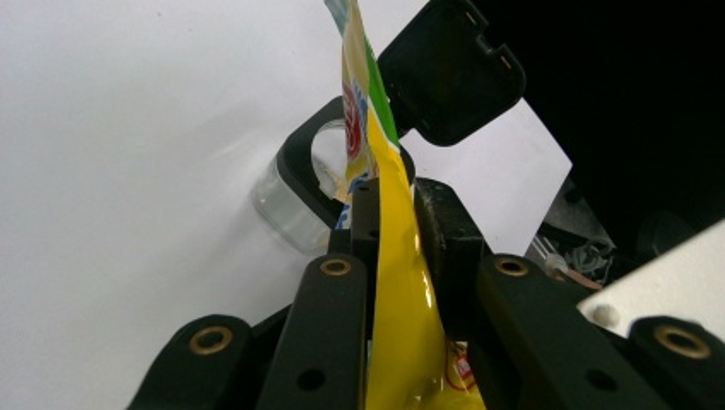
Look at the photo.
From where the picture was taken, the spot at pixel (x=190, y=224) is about 246 millimetres away.
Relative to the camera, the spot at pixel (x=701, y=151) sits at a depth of 928 millimetres.
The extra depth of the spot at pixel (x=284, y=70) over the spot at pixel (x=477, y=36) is 118 millimetres.
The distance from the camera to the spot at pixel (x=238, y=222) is 261 millimetres.
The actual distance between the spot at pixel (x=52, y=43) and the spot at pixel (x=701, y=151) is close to 1261 millimetres.
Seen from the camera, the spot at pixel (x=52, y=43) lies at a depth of 234 millimetres.
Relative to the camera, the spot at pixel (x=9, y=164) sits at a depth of 208 millimetres.
